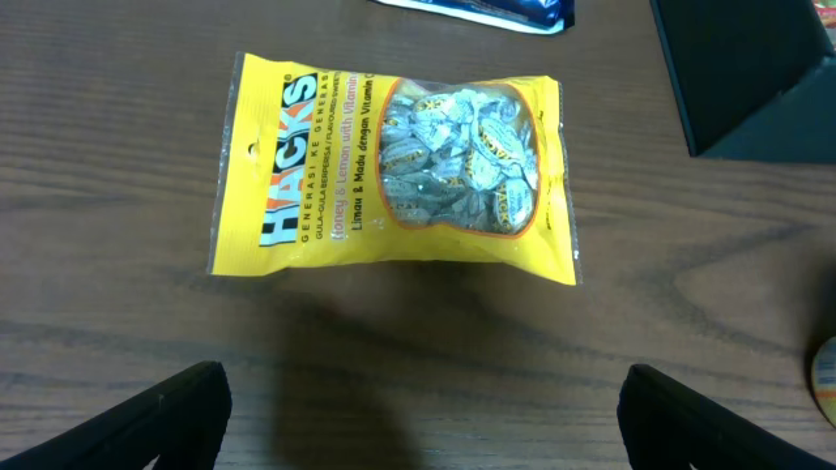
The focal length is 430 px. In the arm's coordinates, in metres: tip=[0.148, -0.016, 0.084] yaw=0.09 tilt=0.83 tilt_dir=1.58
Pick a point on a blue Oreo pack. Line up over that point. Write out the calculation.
Blue Oreo pack: at (550, 21)
Going straight down, the gripper lands at: (397, 392)
Offset right in the picture ≈ 0.086 m
Offset up in the picture ≈ 0.216 m
Picture right, in the arm's axes = (cos(yaw), sin(yaw)) = (cos(0.09), sin(0.09)) = (0.996, 0.090)
Picture up, in the arm's axes = (-sin(yaw), cos(yaw)) = (-0.090, 0.996)
Move = offset right · picture right + offset up · picture up = 0.086 · (0.996, 0.090) + 0.216 · (-0.090, 0.996) = (0.066, 0.223) m
Goal = tip + move = (0.148, -0.016) + (0.066, 0.223) = (0.214, 0.207) m
Length of the move = √(0.066² + 0.223²) = 0.233 m
Lined up already (within 0.02 m)? 0.233 ≥ 0.02, so no
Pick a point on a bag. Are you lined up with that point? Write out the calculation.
Bag: at (384, 169)
Going straight down, the gripper lands at: (397, 392)
Offset right in the picture ≈ -0.011 m
Offset up in the picture ≈ 0.091 m
Picture right, in the arm's axes = (cos(yaw), sin(yaw)) = (cos(0.09), sin(0.09)) = (0.996, 0.090)
Picture up, in the arm's axes = (-sin(yaw), cos(yaw)) = (-0.090, 0.996)
Move = offset right · picture right + offset up · picture up = -0.011 · (0.996, 0.090) + 0.091 · (-0.090, 0.996) = (-0.019, 0.090) m
Goal = tip + move = (0.148, -0.016) + (-0.019, 0.090) = (0.129, 0.074) m
Length of the move = √((-0.019)² + 0.090²) = 0.092 m
Lined up (within 0.02 m)? 0.092 ≥ 0.02, so no
